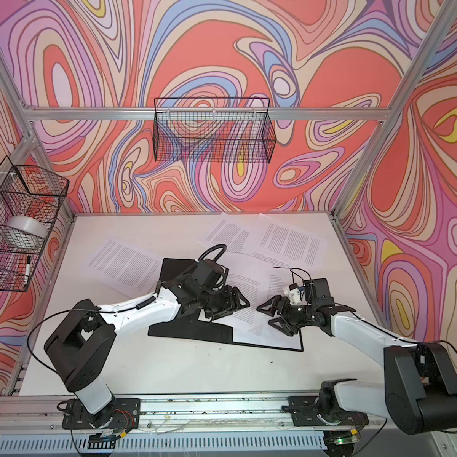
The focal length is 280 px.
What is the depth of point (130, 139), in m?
1.012
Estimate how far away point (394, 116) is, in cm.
91.6
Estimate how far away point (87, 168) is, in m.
1.098
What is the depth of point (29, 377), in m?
0.820
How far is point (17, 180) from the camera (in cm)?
83.9
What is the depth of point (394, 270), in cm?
93.6
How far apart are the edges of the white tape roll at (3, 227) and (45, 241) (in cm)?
9.9
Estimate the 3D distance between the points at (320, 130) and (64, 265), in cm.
107.2
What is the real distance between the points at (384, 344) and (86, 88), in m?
1.018
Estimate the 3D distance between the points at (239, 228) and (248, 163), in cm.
26.8
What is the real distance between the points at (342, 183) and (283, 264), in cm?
45.4
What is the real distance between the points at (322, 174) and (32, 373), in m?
1.249
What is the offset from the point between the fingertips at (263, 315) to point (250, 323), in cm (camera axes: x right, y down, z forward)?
-4.1, 3.0, 0.8
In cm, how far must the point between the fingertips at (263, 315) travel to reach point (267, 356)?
12.2
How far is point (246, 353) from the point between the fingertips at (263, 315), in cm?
12.9
